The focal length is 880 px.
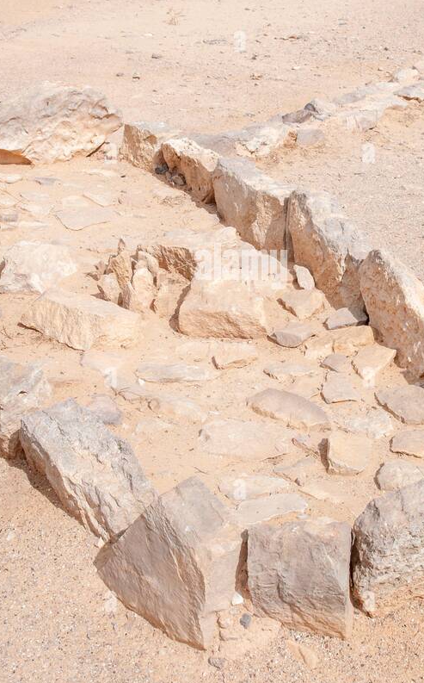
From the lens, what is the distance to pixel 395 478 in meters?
4.05

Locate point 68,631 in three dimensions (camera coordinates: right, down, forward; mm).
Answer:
(-561, 1134, 3531)

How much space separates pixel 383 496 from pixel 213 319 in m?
2.03

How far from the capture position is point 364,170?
319 inches

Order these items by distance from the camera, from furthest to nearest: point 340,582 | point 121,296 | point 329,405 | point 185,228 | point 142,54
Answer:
point 142,54
point 185,228
point 121,296
point 329,405
point 340,582

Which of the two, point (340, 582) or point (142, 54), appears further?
point (142, 54)

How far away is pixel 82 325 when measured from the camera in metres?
5.13

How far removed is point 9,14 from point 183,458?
10.9 metres

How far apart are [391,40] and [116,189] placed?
688 cm

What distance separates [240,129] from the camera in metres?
8.52

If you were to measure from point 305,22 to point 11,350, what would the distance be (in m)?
9.84

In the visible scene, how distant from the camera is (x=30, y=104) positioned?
25.1 feet

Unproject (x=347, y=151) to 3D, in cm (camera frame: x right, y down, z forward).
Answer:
(132, -185, 849)

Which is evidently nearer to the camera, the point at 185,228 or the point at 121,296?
the point at 121,296

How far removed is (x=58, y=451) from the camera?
156 inches

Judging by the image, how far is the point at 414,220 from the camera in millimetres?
7119

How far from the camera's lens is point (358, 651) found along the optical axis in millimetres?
3396

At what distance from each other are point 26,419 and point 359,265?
229cm

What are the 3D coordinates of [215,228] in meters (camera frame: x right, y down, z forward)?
(0.03, -0.86, 6.71)

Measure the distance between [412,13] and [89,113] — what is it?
836 centimetres

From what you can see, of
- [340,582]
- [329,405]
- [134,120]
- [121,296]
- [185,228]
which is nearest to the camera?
[340,582]

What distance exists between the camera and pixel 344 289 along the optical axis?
553 centimetres

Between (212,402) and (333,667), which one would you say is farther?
(212,402)
